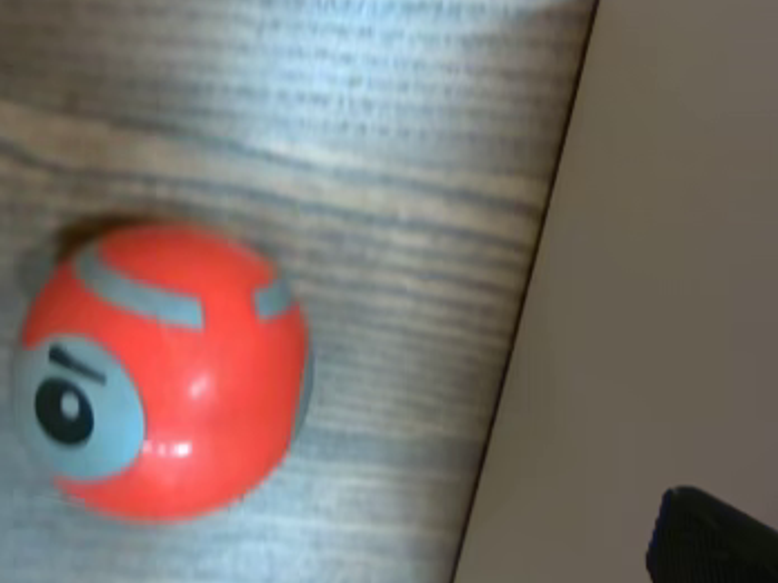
- Imagine wiping the image blank with a sideways stroke beginning at the left border. Does the box at (718, 374) vanish ahead of the centre point?
= no
- Which half, top or bottom, does the box at (718, 374) occupy after the frame is given a three-quarter turn clockwise?
= top
